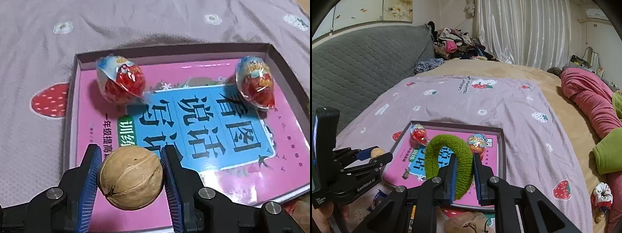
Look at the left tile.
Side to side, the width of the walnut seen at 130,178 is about 32 millimeters.
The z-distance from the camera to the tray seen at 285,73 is 278 millimeters.
